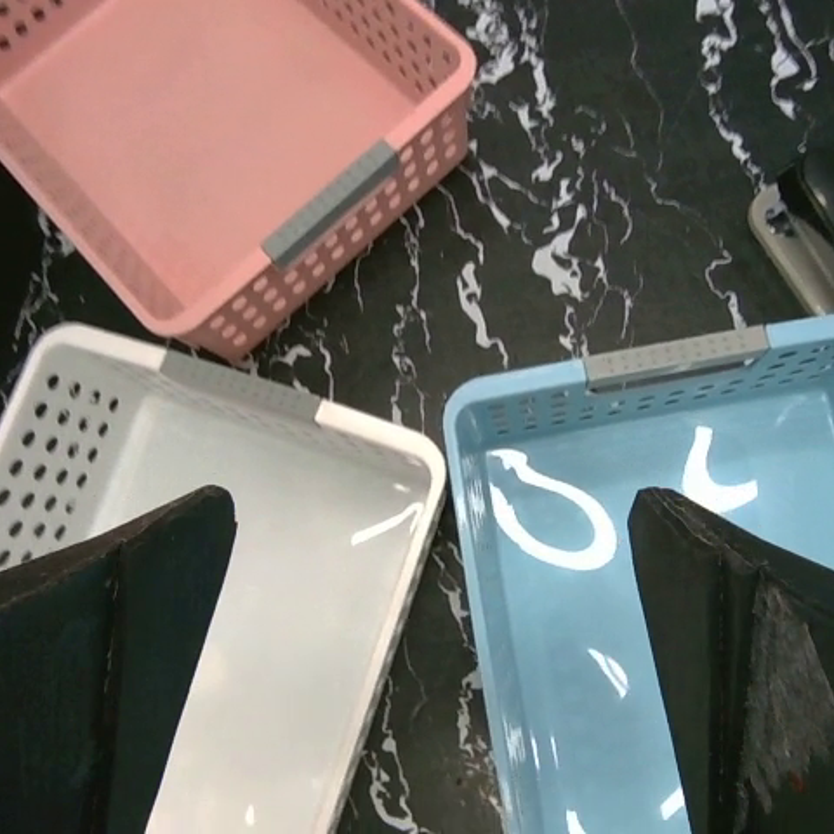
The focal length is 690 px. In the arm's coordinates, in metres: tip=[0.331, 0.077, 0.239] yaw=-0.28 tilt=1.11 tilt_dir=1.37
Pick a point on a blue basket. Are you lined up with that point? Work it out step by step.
Blue basket: at (807, 430)
Where the gripper would land if lowered straight down: (498, 547)
Gap right in the picture ≈ 0.165 m
Gap up in the picture ≈ 0.061 m
Picture right, in the arm's axes = (cos(yaw), sin(yaw)) = (cos(-0.28), sin(-0.28)) = (0.961, -0.276)
Picture up, in the arm's axes = (-sin(yaw), cos(yaw)) = (0.276, 0.961)
Move = gap right · picture right + gap up · picture up = 0.165 · (0.961, -0.276) + 0.061 · (0.276, 0.961) = (0.175, 0.013) m
Target = tip + move = (0.331, 0.077) + (0.175, 0.013) = (0.506, 0.090) m
Distance to move = √(0.175² + 0.013²) = 0.175 m
Lined up (within 0.02 m)? 0.175 ≥ 0.02, so no
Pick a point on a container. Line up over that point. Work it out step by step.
Container: at (115, 424)
Where the gripper would land if lowered straight down: (498, 547)
Gap right in the picture ≈ -0.214 m
Gap up in the picture ≈ 0.068 m
Picture right, in the arm's axes = (cos(yaw), sin(yaw)) = (cos(-0.28), sin(-0.28)) = (0.961, -0.276)
Picture up, in the arm's axes = (-sin(yaw), cos(yaw)) = (0.276, 0.961)
Move = gap right · picture right + gap up · picture up = -0.214 · (0.961, -0.276) + 0.068 · (0.276, 0.961) = (-0.187, 0.124) m
Target = tip + move = (0.331, 0.077) + (-0.187, 0.124) = (0.144, 0.201) m
Distance to move = √((-0.187)² + 0.124²) = 0.224 m
Lined up already (within 0.02 m)? 0.224 ≥ 0.02, so no
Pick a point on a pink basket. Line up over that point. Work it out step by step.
Pink basket: at (219, 148)
Where the gripper would land if lowered straight down: (498, 547)
Gap right in the picture ≈ -0.173 m
Gap up in the picture ≈ 0.249 m
Picture right, in the arm's axes = (cos(yaw), sin(yaw)) = (cos(-0.28), sin(-0.28)) = (0.961, -0.276)
Picture up, in the arm's axes = (-sin(yaw), cos(yaw)) = (0.276, 0.961)
Move = gap right · picture right + gap up · picture up = -0.173 · (0.961, -0.276) + 0.249 · (0.276, 0.961) = (-0.098, 0.287) m
Target = tip + move = (0.331, 0.077) + (-0.098, 0.287) = (0.233, 0.364) m
Distance to move = √((-0.098)² + 0.287²) = 0.303 m
Lined up already (within 0.02 m)? 0.303 ≥ 0.02, so no
